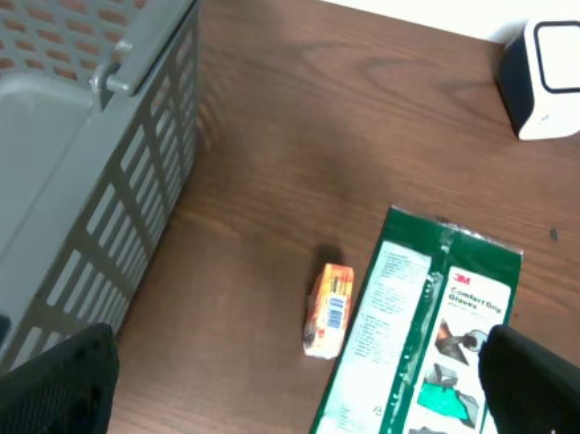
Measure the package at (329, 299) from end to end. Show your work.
True size ≈ 7.8 cm
Edge pixels: (321, 357), (335, 264)
Size in the image = √((335 − 321)² + (357 − 264)²) = 94 px
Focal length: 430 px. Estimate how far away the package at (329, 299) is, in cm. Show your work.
Depth = focal length × true size / size in the image = 430 × 7.8 / 94 = 35.7 cm
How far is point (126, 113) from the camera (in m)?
0.191
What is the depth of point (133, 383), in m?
0.369
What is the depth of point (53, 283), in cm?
18.7
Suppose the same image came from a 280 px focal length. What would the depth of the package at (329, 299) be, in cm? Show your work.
Depth = focal length × true size / size in the image = 280 × 7.8 / 94 = 23.2 cm
